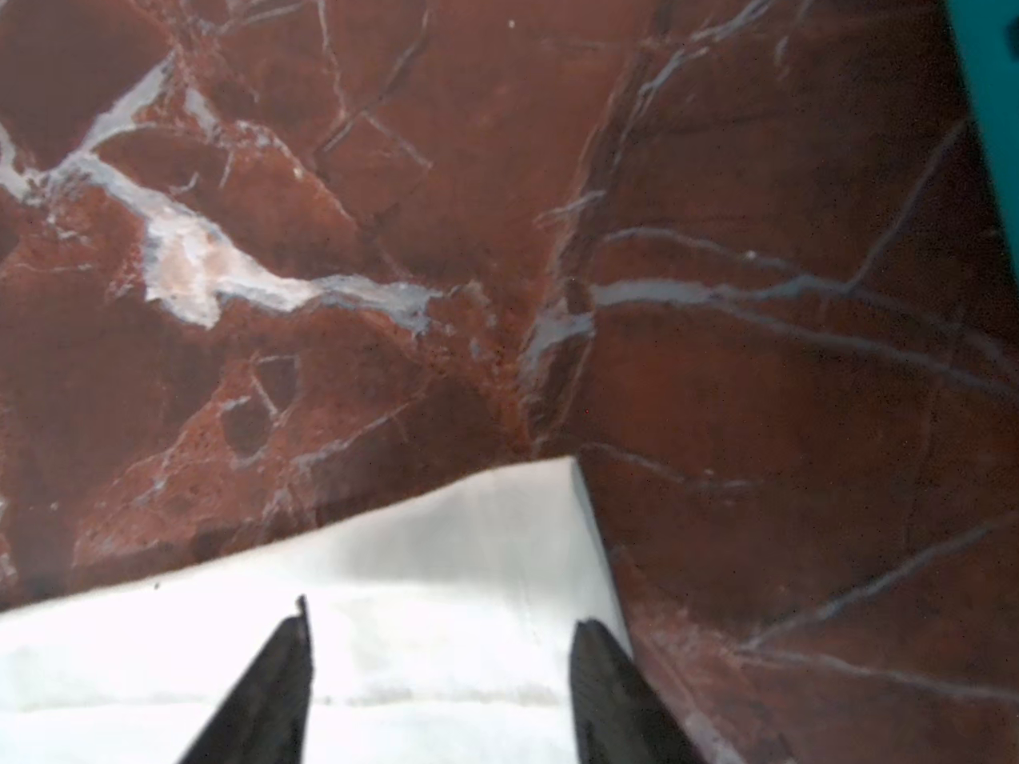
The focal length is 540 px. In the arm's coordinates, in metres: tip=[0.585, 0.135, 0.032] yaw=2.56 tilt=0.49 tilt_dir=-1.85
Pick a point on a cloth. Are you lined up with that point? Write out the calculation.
Cloth: pixel (46, 705)
Spot straight below the gripper: (442, 596)
Error right in the image ≈ -0.091 m
Error up in the image ≈ -0.029 m
Image right, in the arm's axes = (cos(yaw), sin(yaw)) = (cos(2.56), sin(2.56)) = (-0.836, 0.549)
Image up, in the arm's axes = (-sin(yaw), cos(yaw)) = (-0.549, -0.836)
Move = error right × image right + error up × image up = -0.091 × (-0.836, 0.549) + (-0.029) × (-0.549, -0.836) = (0.092, -0.026) m
New position = tip + move = (0.585, 0.135) + (0.092, -0.026) = (0.677, 0.109) m
Length of the move = √(0.092² + (-0.026)²) = 0.096 m
Lined up (within 0.02 m)? 0.096 ≥ 0.02, so no
